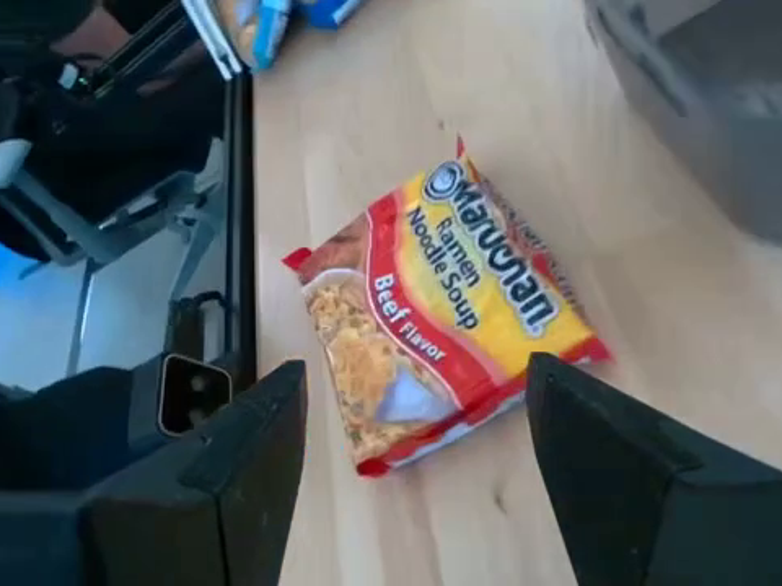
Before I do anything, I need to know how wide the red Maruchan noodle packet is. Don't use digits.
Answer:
one hundred three millimetres
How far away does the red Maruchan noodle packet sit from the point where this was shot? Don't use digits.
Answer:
two hundred twenty-two millimetres
